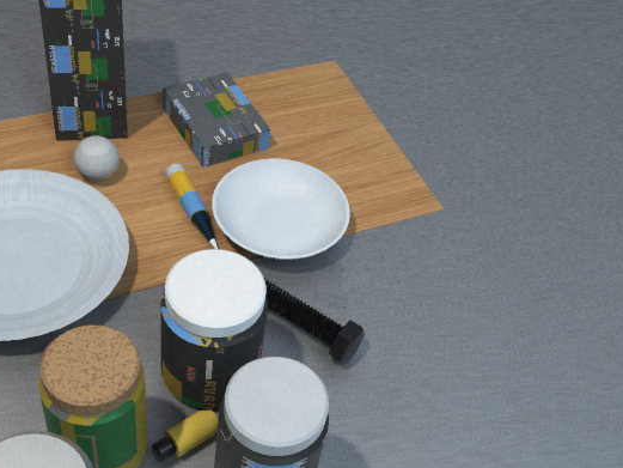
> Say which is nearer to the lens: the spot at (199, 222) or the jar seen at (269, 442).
the jar seen at (269, 442)
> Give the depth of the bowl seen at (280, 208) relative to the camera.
approximately 0.783 meters
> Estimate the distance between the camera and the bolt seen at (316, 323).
approximately 0.681 meters
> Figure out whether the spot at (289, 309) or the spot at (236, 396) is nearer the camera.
the spot at (236, 396)
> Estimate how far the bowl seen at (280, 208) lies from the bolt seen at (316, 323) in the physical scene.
approximately 0.142 meters
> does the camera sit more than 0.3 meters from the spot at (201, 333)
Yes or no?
yes
